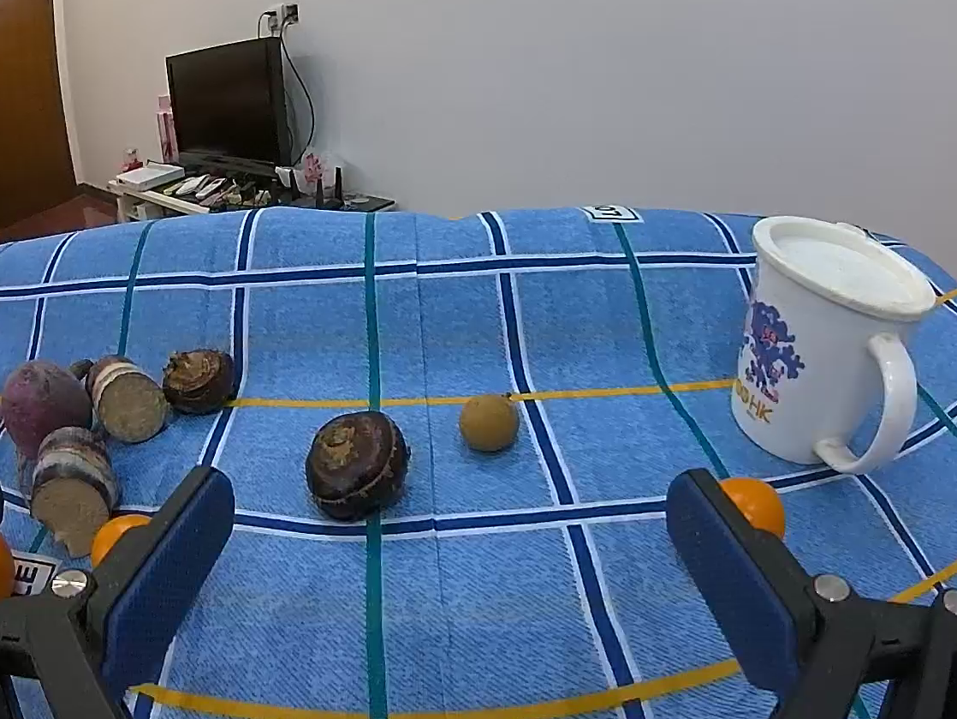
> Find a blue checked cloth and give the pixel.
(442,596)
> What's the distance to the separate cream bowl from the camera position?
not in the image
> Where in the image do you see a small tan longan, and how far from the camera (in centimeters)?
(490,422), 22.8 centimetres
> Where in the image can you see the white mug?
(828,356)
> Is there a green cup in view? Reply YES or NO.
NO
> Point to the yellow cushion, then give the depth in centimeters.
yellow cushion not found
